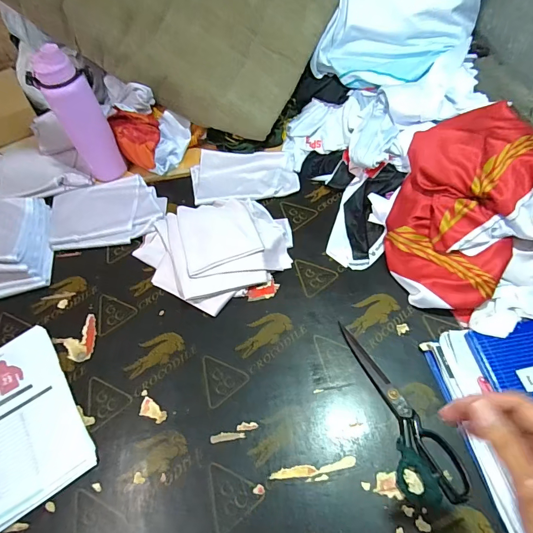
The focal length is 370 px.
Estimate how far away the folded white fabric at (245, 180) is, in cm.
88.1
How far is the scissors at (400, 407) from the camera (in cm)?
57.2
